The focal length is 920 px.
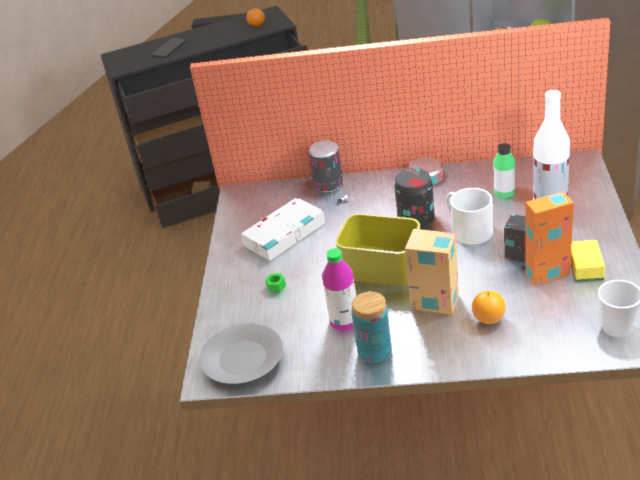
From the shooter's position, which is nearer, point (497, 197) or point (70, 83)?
point (497, 197)

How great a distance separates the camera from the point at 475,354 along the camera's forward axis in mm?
1773

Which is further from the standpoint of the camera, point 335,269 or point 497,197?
point 497,197

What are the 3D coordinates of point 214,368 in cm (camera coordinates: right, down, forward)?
(-20.9, 25.5, 182.2)

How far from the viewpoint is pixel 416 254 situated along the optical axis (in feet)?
5.910

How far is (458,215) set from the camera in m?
2.008

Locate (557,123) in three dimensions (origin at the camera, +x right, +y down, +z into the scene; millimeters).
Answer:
(504, -247, 1949)

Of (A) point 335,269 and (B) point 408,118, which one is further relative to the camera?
(B) point 408,118

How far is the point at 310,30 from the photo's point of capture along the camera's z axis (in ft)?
15.716

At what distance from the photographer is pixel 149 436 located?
8.875ft

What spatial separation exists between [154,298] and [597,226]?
1.692 metres

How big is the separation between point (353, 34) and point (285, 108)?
2566 millimetres

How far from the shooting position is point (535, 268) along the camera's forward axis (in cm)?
188.0

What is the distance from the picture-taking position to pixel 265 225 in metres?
2.137

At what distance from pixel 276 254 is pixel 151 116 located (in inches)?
52.54

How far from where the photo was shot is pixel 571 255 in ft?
6.305

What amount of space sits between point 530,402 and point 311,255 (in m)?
0.922
